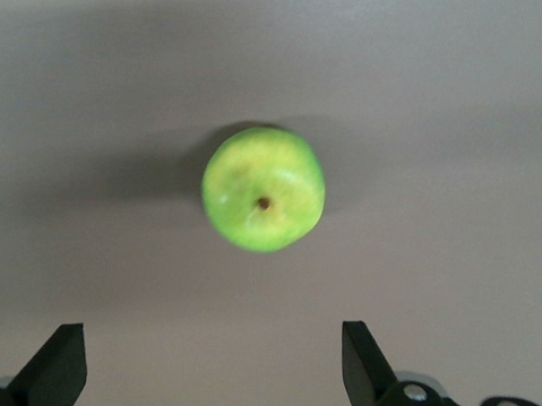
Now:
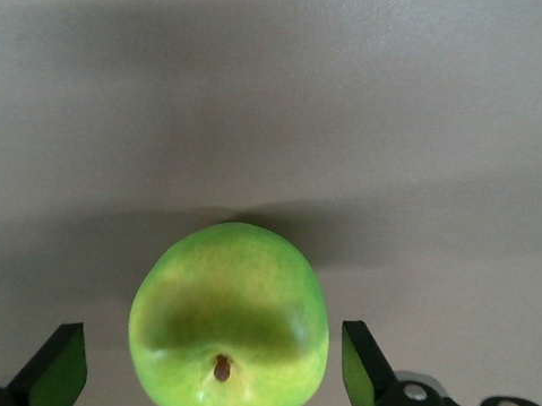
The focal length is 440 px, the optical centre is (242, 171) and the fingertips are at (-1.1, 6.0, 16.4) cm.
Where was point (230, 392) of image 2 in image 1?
[268, 217]
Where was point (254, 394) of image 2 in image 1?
[283, 216]
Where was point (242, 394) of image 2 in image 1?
[276, 217]
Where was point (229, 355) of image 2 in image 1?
[266, 196]
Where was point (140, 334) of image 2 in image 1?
[213, 187]
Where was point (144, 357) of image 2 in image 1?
[215, 201]
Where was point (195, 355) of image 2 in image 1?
[247, 196]
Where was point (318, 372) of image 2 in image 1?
[319, 205]
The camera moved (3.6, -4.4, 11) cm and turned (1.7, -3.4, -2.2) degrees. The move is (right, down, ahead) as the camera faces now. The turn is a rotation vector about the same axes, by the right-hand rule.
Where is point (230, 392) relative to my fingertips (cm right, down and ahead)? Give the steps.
Same point in image 1: (268, 217)
Lens distortion: small
Corrected for the turn = (268, 217) rotated by (-1.7, 3.4, 2.2) degrees = (292, 232)
Shift in y = 232 − 392 = -160 px
Pixels from centre = 232 − 171 = 61 px
Depth = (focal length × move down − pixels from centre × move ahead) ÷ shift = (440 × (-4.4) − 61 × 11) ÷ (-160) = (-1936 − 671) ÷ (-160) = -2607 ÷ (-160) = 16.3 cm
Right of the camera = (x − centre x) × depth ÷ focal length = (230 − 242) × 16.3 ÷ 440 = -0.4 cm
Down from the camera = (y − centre y) × depth ÷ focal length = (392 − 171) × 16.3 ÷ 440 = 8.2 cm
Offset = (right, down, depth) − fingertips = (-0.4, 8.2, 16.3) − (-1.1, 6.0, 16.4) = (0.7, 2.2, -0.1) cm
Between the fingers? no
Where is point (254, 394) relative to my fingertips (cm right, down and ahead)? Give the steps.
Same point in image 1: (283, 216)
Lens distortion: small
Corrected for the turn = (283, 216) rotated by (-1.7, 3.4, 2.2) degrees = (308, 232)
Shift in y = 232 − 394 = -162 px
Pixels from centre = 232 − 171 = 61 px
Depth = (focal length × move down − pixels from centre × move ahead) ÷ shift = (440 × (-4.4) − 61 × 11) ÷ (-162) = (-1936 − 671) ÷ (-162) = -2607 ÷ (-162) = 16.1 cm
Right of the camera = (x − centre x) × depth ÷ focal length = (254 − 242) × 16.1 ÷ 440 = 0.4 cm
Down from the camera = (y − centre y) × depth ÷ focal length = (394 − 171) × 16.1 ÷ 440 = 8.2 cm
Offset = (right, down, depth) − fingertips = (0.4, 8.2, 16.1) − (-1.1, 6.0, 16.4) = (1.5, 2.2, -0.3) cm
Between the fingers? no
